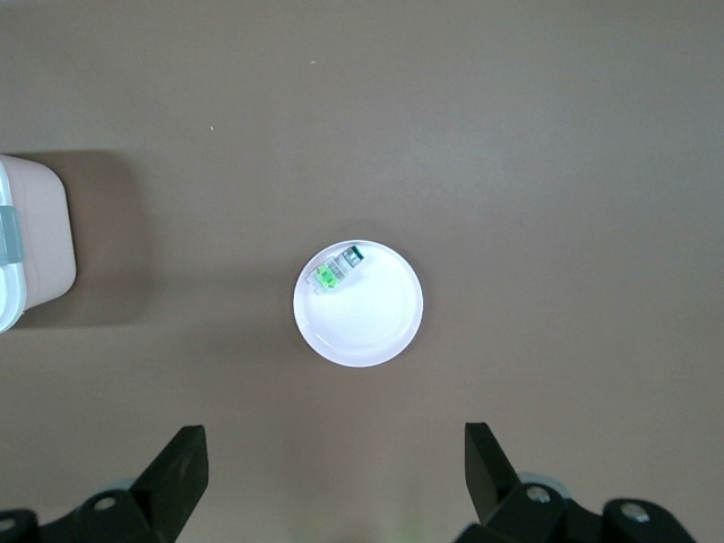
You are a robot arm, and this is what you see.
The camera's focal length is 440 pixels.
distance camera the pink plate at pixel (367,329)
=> 0.643 m
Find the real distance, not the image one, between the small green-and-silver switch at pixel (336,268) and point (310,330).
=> 0.104 m
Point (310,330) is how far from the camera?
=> 0.639 m
